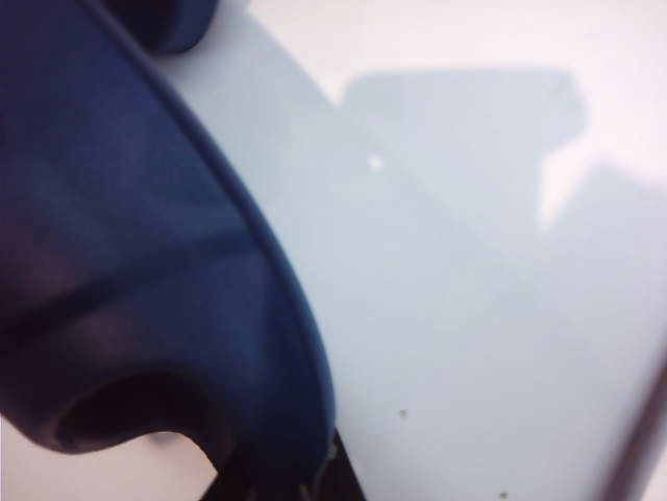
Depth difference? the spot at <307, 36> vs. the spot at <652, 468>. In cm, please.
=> Approx. 3.1 centimetres.
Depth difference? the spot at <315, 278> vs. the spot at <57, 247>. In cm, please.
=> Approx. 3.7 centimetres.
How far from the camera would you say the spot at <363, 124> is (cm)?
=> Approx. 18.0 centimetres.
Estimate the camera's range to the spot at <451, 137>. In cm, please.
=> Approx. 17.2 centimetres.
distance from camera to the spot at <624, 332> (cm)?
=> Approx. 15.8 centimetres.
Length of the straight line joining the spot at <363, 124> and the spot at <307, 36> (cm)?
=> Approx. 4.2 centimetres.
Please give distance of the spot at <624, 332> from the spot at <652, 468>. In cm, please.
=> Approx. 4.5 centimetres.
